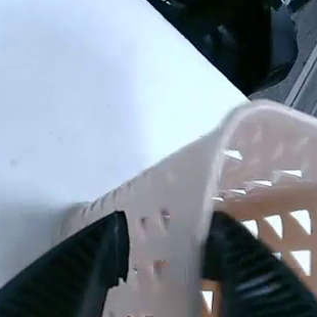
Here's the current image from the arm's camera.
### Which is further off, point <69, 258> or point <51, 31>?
point <51, 31>

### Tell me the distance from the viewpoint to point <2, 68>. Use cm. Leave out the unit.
27.6

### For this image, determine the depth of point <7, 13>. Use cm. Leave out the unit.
28.7

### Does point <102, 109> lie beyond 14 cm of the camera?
Yes

